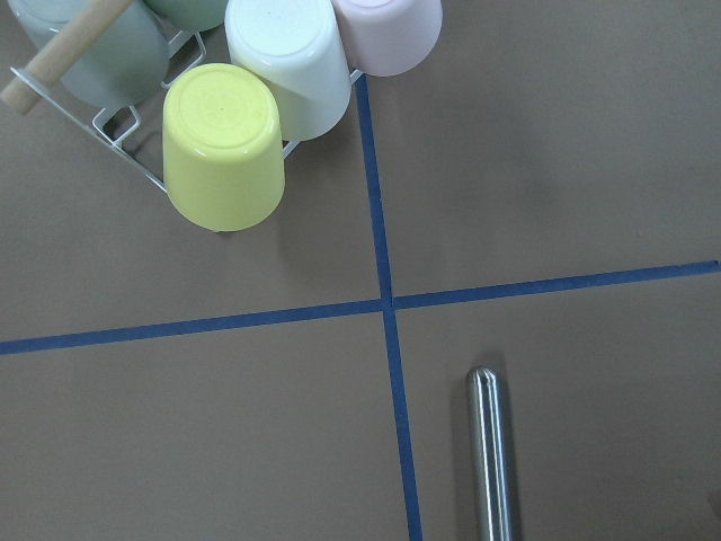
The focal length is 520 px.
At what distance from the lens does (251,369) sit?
405mm

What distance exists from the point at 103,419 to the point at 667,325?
17.46 inches

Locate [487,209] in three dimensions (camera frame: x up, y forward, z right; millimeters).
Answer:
(52, 418, 101)

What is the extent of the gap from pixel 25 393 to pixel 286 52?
0.330 metres

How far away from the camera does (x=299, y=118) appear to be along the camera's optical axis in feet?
1.033

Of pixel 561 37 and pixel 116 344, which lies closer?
pixel 116 344

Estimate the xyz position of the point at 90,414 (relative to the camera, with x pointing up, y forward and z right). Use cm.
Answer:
(-10.8, 40.1, -20.7)

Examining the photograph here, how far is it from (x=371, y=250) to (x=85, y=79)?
0.224 m

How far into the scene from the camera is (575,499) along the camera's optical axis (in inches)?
15.61

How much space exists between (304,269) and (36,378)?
0.731ft

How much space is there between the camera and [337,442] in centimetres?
40.0

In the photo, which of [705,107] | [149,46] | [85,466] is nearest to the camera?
[149,46]

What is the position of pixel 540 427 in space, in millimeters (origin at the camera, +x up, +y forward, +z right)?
(-118, 402, 137)

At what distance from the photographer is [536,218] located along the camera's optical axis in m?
0.418

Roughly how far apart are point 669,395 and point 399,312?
0.218 m

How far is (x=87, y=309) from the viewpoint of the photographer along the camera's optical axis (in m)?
0.409

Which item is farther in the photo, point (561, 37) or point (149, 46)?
point (561, 37)

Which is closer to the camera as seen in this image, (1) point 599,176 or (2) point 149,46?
(2) point 149,46

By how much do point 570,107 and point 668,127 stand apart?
0.081 meters

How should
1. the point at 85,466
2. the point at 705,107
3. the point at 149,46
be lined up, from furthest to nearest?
the point at 705,107 > the point at 85,466 > the point at 149,46

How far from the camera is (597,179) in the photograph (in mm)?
421

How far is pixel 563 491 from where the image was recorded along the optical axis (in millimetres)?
397

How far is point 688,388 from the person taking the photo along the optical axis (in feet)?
1.329
